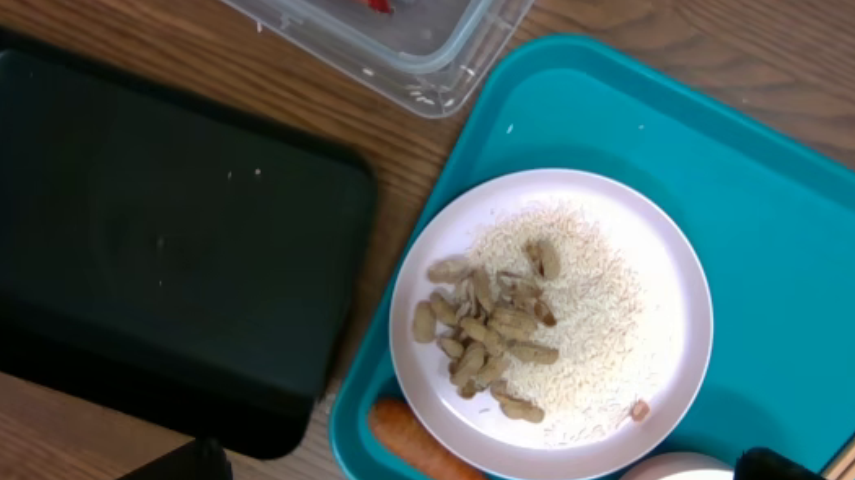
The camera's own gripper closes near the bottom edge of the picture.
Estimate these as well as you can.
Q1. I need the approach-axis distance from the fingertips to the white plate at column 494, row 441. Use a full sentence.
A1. The gripper's remaining advance to be level with the white plate at column 494, row 441 is 182 millimeters.

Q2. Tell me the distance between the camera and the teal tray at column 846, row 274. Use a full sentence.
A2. In this image, the depth of the teal tray at column 846, row 274 is roughly 314 millimeters.

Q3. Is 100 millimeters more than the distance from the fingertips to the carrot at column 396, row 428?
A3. no

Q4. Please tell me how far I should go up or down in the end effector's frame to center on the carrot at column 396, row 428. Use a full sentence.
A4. The up/down move of the end effector in its own frame that lines it up with the carrot at column 396, row 428 is 143 millimeters down.

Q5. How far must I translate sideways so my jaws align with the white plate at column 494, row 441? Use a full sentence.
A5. The lateral move that lines the hand up with the white plate at column 494, row 441 is 7 millimeters to the right.

